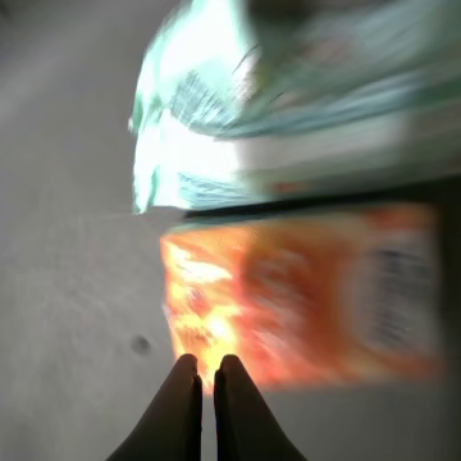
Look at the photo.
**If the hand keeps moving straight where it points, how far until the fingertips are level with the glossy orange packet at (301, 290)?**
About 1.0 inches along the axis.

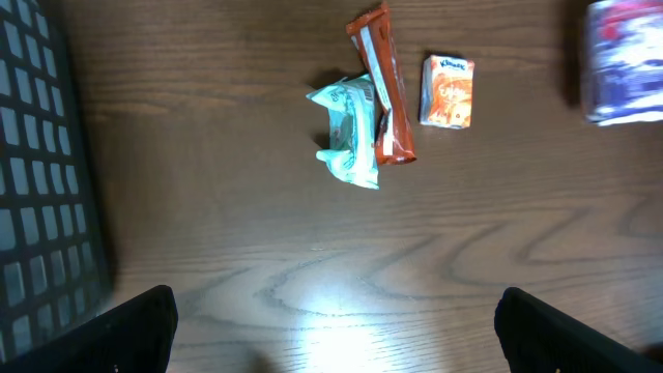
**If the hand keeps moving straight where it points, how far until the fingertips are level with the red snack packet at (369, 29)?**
About 13.1 inches along the axis.

